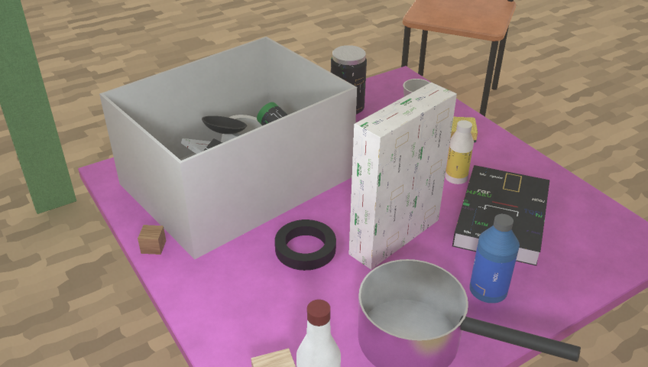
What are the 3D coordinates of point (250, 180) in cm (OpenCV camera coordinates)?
(-13.7, -0.5, 124.1)

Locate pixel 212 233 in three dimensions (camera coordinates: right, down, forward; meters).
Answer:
(-0.208, 0.093, 1.241)

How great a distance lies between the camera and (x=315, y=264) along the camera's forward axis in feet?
3.99

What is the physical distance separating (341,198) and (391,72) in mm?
572

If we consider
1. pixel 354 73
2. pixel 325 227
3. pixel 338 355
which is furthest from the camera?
pixel 354 73

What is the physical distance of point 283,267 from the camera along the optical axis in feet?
4.03

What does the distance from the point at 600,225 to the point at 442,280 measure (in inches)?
16.79

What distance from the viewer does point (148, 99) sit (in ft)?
4.47

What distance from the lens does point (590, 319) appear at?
1.16 meters

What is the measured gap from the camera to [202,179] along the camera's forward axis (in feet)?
3.81

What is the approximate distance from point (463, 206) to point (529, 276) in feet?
0.62

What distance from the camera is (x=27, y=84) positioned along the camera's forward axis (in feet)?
7.44

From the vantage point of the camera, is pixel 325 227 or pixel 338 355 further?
pixel 325 227

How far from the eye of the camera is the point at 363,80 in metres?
1.60

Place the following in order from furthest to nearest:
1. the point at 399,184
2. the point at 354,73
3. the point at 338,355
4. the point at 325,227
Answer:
1. the point at 354,73
2. the point at 325,227
3. the point at 399,184
4. the point at 338,355

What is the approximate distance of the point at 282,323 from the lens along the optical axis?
1123mm

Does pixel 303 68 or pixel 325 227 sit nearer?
pixel 325 227

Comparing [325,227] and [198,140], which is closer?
[325,227]

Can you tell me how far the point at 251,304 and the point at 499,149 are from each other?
71.3 cm

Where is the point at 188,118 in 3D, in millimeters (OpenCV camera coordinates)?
(-295, -141, 1455)

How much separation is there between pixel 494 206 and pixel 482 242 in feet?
0.73

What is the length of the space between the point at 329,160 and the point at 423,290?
361mm

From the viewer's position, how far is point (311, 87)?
1429 millimetres
